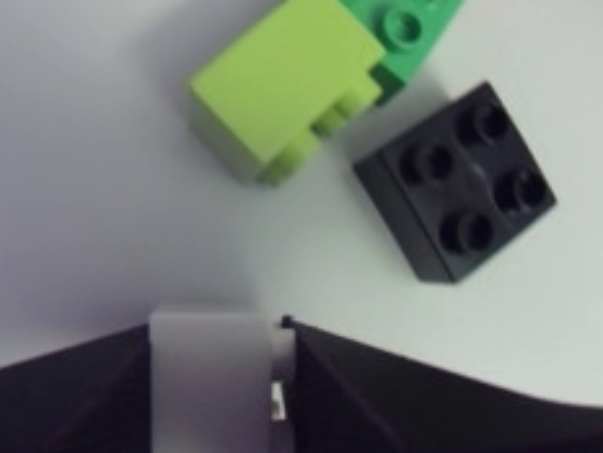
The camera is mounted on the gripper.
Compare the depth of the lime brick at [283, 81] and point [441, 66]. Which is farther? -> point [441, 66]
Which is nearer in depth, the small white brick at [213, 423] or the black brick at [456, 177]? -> small white brick
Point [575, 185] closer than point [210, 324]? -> no
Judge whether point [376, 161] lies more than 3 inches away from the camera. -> yes
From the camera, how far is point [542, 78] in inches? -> 5.7
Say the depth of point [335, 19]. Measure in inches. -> 4.0
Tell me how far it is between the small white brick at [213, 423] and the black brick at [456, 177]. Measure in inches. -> 2.6
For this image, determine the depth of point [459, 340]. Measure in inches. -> 5.3
